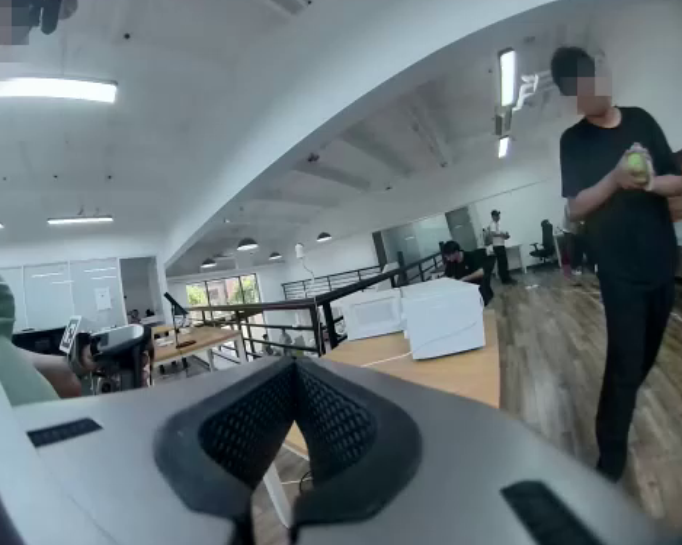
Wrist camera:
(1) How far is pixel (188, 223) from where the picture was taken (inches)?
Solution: 116.8 in
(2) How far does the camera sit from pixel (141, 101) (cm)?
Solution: 156.2 cm
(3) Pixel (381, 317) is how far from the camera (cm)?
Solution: 128.7 cm
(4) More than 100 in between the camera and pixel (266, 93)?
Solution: No
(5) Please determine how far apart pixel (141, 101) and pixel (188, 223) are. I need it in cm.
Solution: 195.8 cm
